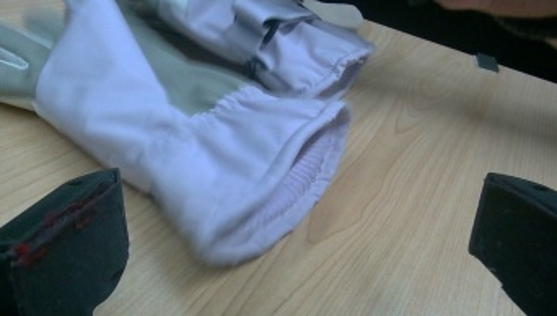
pixel <93, 139> depth estimate ... 17 cm.
pixel <412, 160> behind pixel <264, 289> (depth) ... 9 cm.
farther from camera (pixel <421, 54> vs pixel <18, 175>) ... Pixel <421, 54>.
distance between pixel <440, 92> and pixel <412, 160> ... 13 cm.
depth of pixel <440, 92> ... 32 cm.
